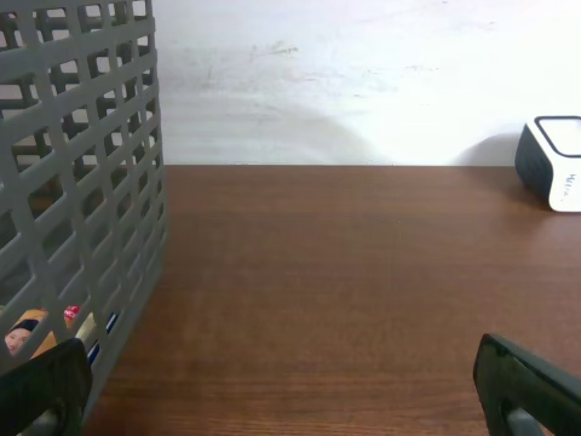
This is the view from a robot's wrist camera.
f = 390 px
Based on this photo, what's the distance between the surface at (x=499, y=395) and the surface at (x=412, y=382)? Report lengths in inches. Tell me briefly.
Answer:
Estimated: 9 inches.
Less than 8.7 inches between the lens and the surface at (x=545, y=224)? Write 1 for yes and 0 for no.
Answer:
0
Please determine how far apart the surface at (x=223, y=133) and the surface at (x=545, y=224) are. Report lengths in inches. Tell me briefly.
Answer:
Approximately 18 inches.
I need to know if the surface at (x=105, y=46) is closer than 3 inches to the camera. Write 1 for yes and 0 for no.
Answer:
0
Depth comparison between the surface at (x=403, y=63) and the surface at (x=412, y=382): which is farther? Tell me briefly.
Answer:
The surface at (x=403, y=63), it's more distant.
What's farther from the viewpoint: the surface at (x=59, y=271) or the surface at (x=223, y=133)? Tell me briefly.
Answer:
The surface at (x=223, y=133) is the farther one.
